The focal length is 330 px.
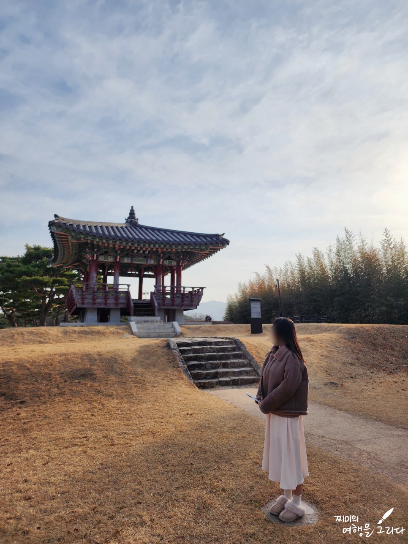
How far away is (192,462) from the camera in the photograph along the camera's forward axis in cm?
363

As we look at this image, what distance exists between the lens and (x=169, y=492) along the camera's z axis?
3039 mm

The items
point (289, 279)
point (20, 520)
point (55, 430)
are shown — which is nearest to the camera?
point (20, 520)

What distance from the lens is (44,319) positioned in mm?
26031

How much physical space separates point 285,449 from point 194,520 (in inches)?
36.7

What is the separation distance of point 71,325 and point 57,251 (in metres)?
6.13

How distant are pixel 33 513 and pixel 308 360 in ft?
26.3

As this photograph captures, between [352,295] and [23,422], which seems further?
[352,295]

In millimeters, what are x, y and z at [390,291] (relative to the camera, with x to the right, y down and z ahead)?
(9429, 993, 16453)

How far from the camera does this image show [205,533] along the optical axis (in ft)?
8.12

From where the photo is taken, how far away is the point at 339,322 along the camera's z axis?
1895cm

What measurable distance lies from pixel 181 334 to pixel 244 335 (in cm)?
267

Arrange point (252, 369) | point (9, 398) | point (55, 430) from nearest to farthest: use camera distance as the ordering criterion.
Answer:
1. point (55, 430)
2. point (9, 398)
3. point (252, 369)

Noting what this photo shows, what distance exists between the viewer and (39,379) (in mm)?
6586

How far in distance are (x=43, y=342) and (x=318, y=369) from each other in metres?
8.80

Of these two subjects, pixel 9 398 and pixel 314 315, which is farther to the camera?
pixel 314 315

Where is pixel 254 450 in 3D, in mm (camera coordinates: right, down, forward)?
(613, 2151, 3922)

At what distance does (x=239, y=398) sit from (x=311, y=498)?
12.6ft

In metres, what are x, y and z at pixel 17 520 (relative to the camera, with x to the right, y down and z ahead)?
(-1.54, 2.04, 2.68)

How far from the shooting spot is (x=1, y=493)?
122 inches

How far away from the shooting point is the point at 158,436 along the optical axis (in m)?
4.43

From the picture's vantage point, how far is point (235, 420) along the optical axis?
16.6 feet

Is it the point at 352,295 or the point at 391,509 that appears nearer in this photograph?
the point at 391,509
